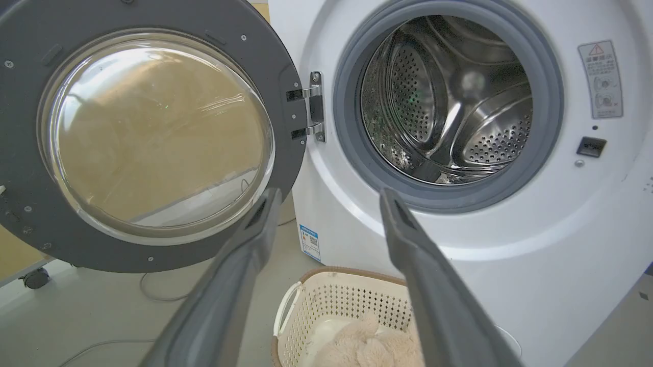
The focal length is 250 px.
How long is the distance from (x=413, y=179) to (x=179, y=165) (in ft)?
1.43

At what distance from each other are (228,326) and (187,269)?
0.86m

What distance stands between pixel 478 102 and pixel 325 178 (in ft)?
1.52

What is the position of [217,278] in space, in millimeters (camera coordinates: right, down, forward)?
(-30, 26, 67)

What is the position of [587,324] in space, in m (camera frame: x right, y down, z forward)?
(0.378, 0.206, 0.335)

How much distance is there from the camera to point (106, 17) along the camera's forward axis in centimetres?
27.7

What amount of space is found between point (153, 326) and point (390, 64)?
991mm

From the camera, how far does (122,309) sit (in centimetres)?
65.9

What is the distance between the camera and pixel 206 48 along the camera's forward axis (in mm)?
345

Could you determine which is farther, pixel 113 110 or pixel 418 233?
pixel 113 110

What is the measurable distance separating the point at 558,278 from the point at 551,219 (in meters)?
0.09

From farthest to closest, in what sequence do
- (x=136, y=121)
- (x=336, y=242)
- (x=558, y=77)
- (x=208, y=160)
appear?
(x=336, y=242)
(x=208, y=160)
(x=136, y=121)
(x=558, y=77)

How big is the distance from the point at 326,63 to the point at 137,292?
0.82 meters

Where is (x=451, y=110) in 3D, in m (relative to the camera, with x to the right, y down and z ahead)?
(0.353, -0.206, 0.697)

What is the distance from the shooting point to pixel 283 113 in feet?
1.49

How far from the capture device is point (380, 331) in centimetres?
50.4

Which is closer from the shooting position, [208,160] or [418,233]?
[418,233]

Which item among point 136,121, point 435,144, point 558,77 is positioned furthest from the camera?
point 435,144

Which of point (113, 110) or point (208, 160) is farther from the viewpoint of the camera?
point (208, 160)

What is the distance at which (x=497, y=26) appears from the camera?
0.921ft

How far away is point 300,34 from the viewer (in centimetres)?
44.2

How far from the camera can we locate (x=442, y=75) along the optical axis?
26.69 inches

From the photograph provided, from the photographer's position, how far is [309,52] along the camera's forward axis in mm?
459
